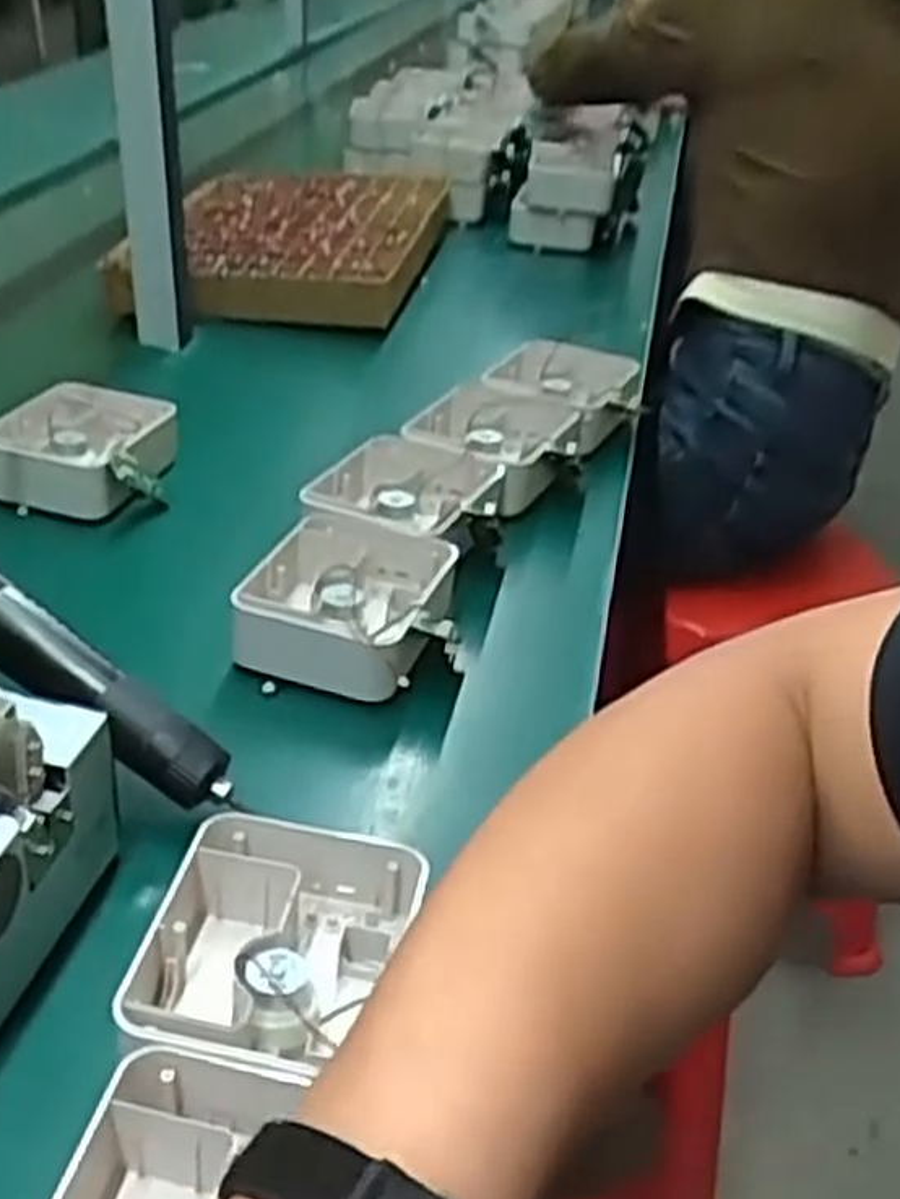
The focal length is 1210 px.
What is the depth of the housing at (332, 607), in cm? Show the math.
Edge pixels: (230, 607), (451, 607)
True span ≈ 12.6 cm
Span in pixels = 451 - 230 = 221 px
Distance = focal length * true span / span in pixels = 1210 * 12.6 / 221 = 69.0 cm
